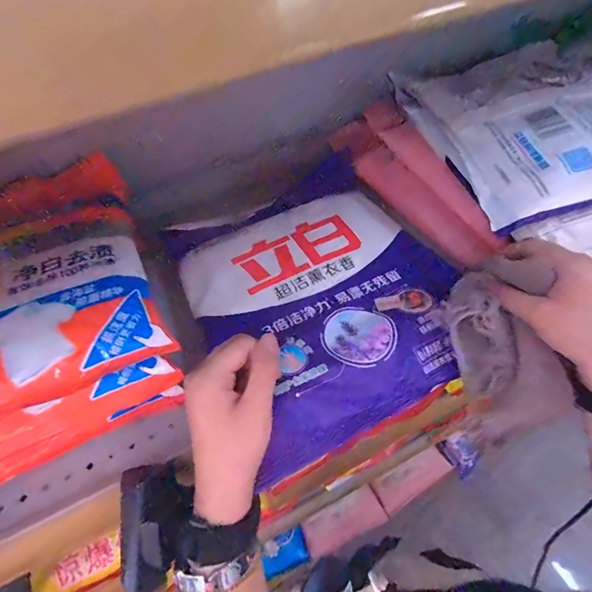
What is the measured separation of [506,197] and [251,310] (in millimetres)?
252

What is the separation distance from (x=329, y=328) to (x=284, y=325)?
4.0 centimetres

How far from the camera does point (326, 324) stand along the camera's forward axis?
1.024 feet

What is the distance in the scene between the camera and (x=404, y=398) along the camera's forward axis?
286 mm

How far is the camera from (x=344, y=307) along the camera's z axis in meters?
0.33

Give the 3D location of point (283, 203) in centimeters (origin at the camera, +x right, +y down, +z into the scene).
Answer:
(-1.5, -11.2, 41.8)

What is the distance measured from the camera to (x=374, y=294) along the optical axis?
33.4 cm

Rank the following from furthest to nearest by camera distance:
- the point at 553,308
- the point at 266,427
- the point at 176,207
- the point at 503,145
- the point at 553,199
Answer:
the point at 176,207
the point at 503,145
the point at 553,199
the point at 553,308
the point at 266,427

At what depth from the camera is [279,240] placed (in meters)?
0.38

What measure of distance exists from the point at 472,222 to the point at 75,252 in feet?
1.16

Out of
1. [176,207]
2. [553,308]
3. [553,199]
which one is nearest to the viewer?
[553,308]

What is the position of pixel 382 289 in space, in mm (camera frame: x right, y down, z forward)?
(84, -6, 338)

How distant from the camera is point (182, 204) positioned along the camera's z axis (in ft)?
1.29

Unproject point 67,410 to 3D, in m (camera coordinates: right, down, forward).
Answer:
(-0.175, 0.088, 0.265)

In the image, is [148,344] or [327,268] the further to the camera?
[327,268]

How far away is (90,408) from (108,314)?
7.8 cm

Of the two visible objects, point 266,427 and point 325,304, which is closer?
point 266,427

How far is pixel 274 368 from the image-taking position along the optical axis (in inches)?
9.71

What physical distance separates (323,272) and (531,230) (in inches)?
7.57

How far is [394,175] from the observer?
1.281 ft

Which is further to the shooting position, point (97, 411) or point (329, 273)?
point (329, 273)

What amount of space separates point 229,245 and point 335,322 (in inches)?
6.17

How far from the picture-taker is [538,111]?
1.097 feet
